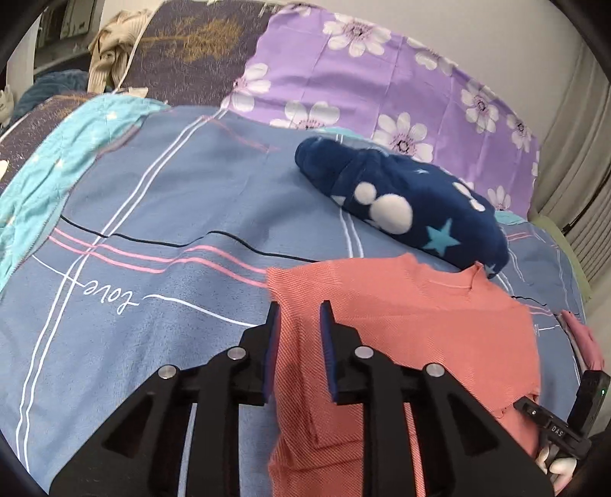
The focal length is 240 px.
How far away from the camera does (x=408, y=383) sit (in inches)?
2.65

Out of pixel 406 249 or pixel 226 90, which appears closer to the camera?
pixel 406 249

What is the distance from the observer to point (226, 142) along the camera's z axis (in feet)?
1.24

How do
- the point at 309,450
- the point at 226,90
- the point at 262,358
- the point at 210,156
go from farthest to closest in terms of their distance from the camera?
the point at 226,90 → the point at 210,156 → the point at 309,450 → the point at 262,358

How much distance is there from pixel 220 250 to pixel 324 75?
0.71m

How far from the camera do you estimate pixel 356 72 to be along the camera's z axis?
604 mm

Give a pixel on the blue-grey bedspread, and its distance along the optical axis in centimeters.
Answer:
(172,214), 24.7 centimeters

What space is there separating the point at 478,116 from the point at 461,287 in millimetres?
895

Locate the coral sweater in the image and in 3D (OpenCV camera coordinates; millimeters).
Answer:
(412,325), at (94, 66, 176)

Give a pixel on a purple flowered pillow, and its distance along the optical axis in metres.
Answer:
(367, 73), 0.605 metres

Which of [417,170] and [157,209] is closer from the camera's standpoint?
[157,209]

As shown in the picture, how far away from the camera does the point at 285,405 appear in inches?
4.72

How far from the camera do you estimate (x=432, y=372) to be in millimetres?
66

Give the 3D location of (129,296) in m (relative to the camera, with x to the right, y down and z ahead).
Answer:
(-0.157, 0.043, 0.167)

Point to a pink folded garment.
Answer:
[584, 337]

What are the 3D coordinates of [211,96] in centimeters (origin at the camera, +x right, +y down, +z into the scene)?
(-28.7, -48.0, 58.6)

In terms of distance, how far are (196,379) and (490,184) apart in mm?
1143

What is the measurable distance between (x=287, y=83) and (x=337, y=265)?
26.52 inches

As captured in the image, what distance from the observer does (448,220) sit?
262 millimetres

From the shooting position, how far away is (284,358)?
14.1 centimetres

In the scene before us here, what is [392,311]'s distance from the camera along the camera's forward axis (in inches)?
7.65
